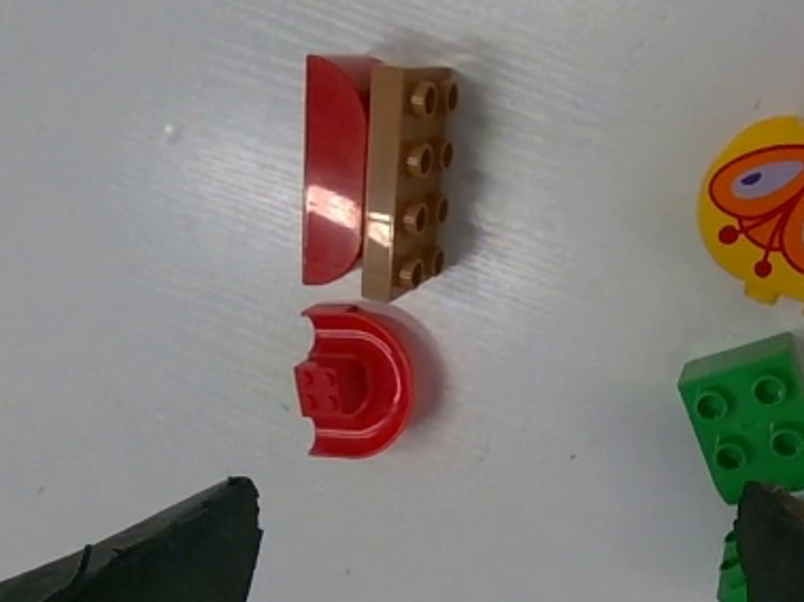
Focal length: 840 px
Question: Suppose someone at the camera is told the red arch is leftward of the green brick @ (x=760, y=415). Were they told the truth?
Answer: yes

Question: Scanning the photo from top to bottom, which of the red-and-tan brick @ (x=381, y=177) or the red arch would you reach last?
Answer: the red arch

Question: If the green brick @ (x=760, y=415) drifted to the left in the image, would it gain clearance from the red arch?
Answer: no

